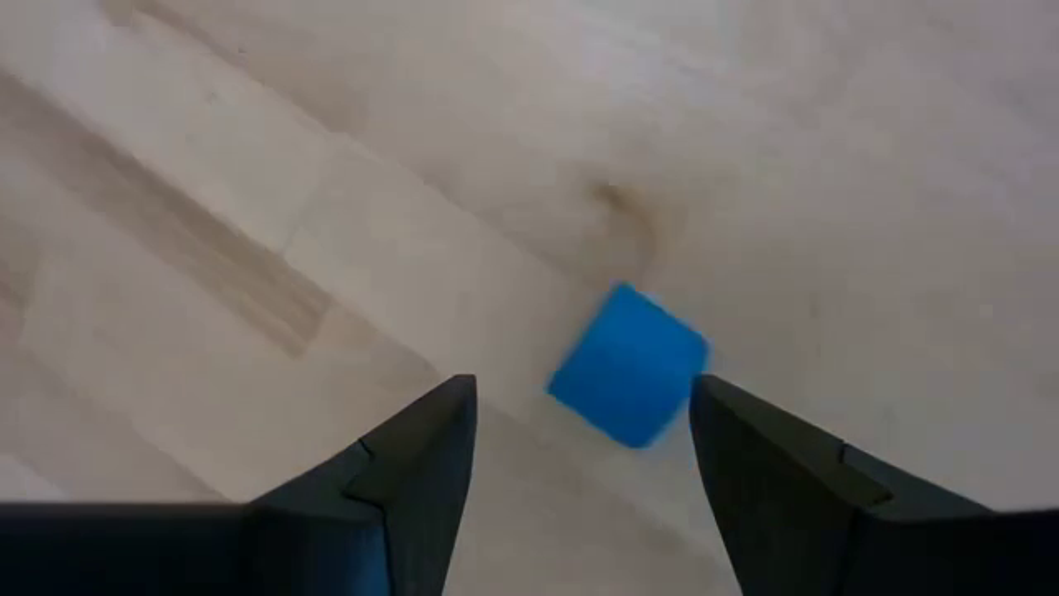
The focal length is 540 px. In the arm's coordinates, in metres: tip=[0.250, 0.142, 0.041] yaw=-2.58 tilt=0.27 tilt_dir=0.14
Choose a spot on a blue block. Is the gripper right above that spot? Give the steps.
Blue block: at (634, 363)
Going straight down, the gripper lands at: (601, 345)
Error right in the picture ≈ 0.008 m
Error up in the picture ≈ -0.004 m
Picture right, in the arm's axes = (cos(yaw), sin(yaw)) = (cos(-2.58), sin(-2.58)) = (-0.846, -0.533)
Picture up, in the arm's axes = (-sin(yaw), cos(yaw)) = (0.533, -0.846)
Move = error right * picture right + error up * picture up = 0.008 * (-0.846, -0.533) + (-0.004) * (0.533, -0.846) = (-0.009, -0.001) m
New position = tip + move = (0.250, 0.142) + (-0.009, -0.001) = (0.241, 0.141) m
Distance to move = sqrt((-0.009)^2 + (-0.001)^2) = 0.009 m
Lined up (within 0.02 m)? 0.009 < 0.02, so yes
